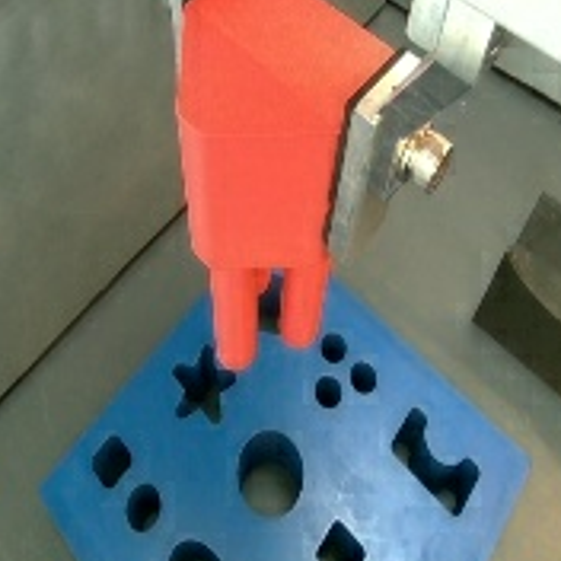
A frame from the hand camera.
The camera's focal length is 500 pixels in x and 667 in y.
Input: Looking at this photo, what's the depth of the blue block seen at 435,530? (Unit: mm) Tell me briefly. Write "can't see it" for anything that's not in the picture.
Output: I'd say 313 mm.
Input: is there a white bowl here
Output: no
